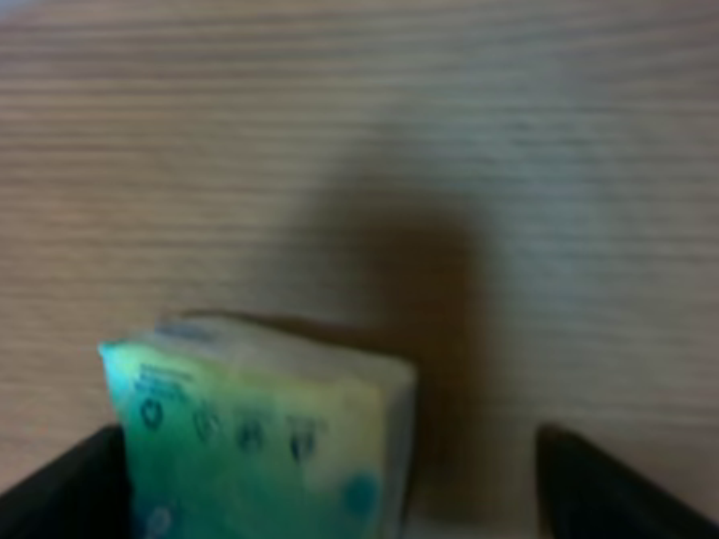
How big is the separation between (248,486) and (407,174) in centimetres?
6.1

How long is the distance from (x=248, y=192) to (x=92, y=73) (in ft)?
0.14

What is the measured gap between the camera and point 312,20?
0.10 m

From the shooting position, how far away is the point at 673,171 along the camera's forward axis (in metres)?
0.09

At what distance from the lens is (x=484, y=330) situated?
3.85 inches

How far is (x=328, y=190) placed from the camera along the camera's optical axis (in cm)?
10.1

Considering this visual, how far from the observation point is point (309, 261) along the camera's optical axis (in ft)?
0.33

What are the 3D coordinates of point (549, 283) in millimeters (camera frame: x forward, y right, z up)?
(96, 35, -3)

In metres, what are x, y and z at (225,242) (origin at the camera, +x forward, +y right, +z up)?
(0.104, -0.027, 0.005)

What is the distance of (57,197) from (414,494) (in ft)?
0.31

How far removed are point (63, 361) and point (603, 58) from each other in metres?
0.12

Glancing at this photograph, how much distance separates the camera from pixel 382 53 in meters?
0.10

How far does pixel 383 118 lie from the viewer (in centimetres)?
10.0

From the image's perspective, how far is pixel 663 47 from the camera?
0.310ft

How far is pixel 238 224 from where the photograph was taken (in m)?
0.10

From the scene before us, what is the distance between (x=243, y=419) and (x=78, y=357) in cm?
5.1

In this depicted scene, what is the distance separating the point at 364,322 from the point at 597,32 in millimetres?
69

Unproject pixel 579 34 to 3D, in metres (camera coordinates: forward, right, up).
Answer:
(0.096, 0.041, 0.044)
